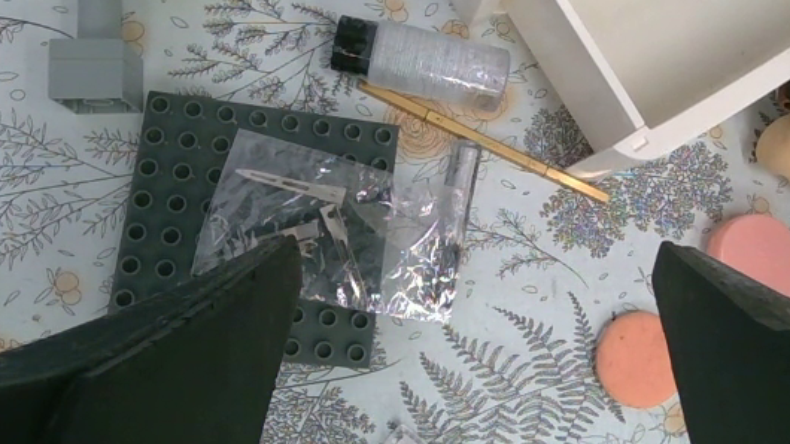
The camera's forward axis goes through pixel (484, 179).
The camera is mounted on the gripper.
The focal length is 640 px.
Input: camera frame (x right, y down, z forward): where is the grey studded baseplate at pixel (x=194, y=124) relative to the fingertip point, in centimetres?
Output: (-14.3, -4.6, 17.0)
